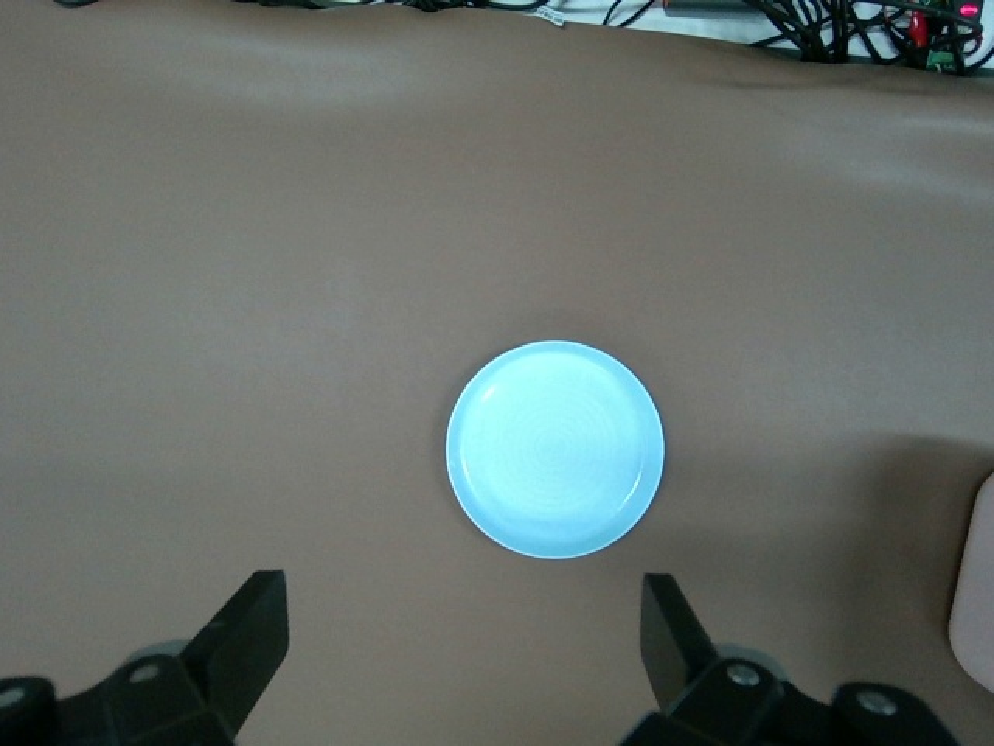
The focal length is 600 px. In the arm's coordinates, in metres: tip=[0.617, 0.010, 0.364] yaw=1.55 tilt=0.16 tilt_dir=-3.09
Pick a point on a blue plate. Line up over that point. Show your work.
Blue plate: at (553, 443)
Going straight down, the gripper lands at: (496, 479)
Offset right in the picture ≈ 0.050 m
Offset up in the picture ≈ 0.031 m
Picture right, in the arm's axes = (cos(yaw), sin(yaw)) = (cos(1.55), sin(1.55)) = (0.021, 1.000)
Picture up, in the arm's axes = (-sin(yaw), cos(yaw)) = (-1.000, 0.021)
Move = offset right × picture right + offset up × picture up = 0.050 × (0.021, 1.000) + 0.031 × (-1.000, 0.021) = (-0.030, 0.051) m
New position = tip + move = (0.617, 0.010) + (-0.030, 0.051) = (0.587, 0.061) m
Length of the move = √((-0.030)² + 0.051²) = 0.059 m
Already lined up (within 0.02 m)? 0.059 ≥ 0.02, so no
